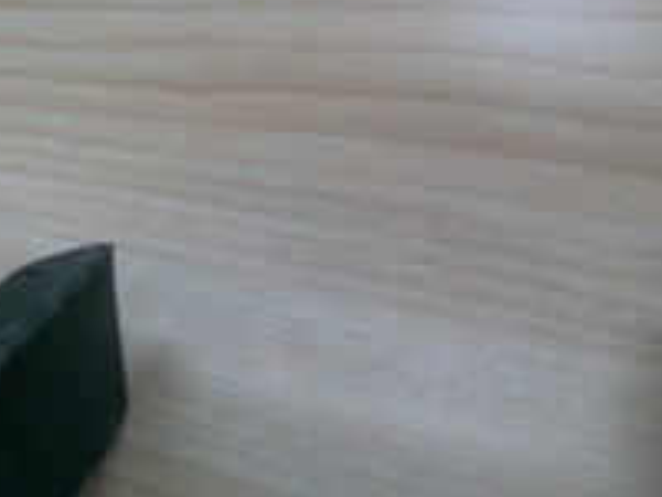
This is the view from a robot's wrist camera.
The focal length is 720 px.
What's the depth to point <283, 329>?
Its depth is about 10.7 cm.
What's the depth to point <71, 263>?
Its depth is about 8.2 cm.
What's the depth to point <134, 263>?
Its depth is about 11.3 cm.
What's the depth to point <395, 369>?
Its depth is about 10.4 cm.
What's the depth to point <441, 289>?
Its depth is about 10.9 cm.
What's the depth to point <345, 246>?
Its depth is about 11.3 cm.
